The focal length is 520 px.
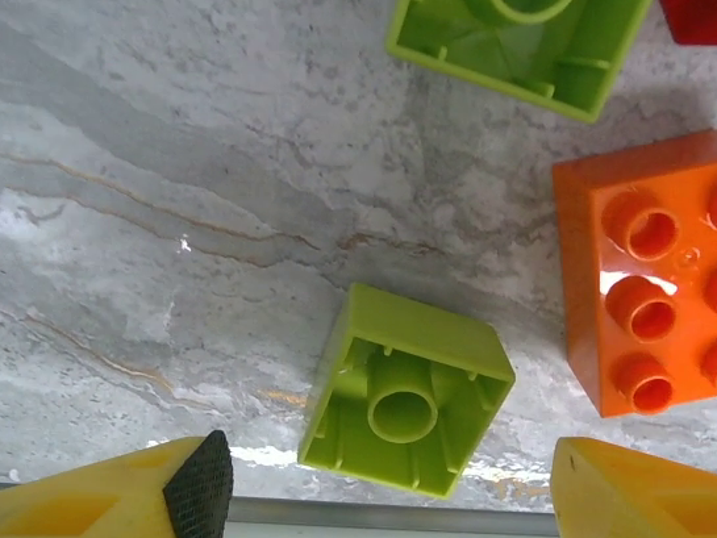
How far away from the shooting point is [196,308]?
111mm

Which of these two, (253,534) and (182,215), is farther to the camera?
(253,534)

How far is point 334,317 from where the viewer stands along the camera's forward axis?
112 mm

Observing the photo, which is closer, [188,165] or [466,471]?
[188,165]

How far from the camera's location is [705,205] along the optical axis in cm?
8.1

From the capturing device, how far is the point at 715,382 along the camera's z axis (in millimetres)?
91

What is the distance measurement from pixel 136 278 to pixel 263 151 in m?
0.039

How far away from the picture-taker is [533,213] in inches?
4.02

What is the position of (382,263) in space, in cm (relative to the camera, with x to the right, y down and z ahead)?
(0.5, -0.1, 10.7)

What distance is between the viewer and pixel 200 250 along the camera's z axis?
106 mm

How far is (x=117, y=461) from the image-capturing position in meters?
0.080

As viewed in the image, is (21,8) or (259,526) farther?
(259,526)

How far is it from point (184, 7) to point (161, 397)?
83mm

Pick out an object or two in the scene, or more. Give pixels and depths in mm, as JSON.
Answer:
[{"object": "green brick", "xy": [405, 392], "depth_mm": 102}]

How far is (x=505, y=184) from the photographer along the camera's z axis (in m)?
0.100

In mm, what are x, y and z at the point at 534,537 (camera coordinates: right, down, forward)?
(50, 77, 144)

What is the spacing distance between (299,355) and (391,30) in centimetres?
7.2

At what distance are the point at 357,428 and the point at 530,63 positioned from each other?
0.077 metres
